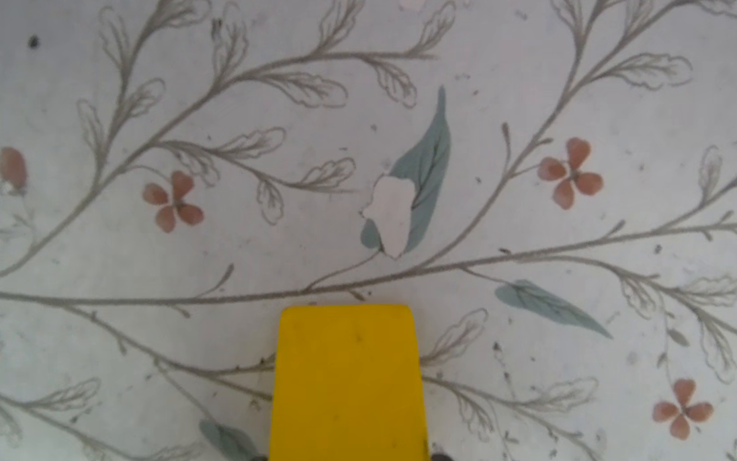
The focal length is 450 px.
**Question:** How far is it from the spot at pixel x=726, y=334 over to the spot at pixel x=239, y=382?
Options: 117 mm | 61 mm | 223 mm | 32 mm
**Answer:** 117 mm

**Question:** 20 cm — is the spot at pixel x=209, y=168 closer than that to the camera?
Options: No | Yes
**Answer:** Yes

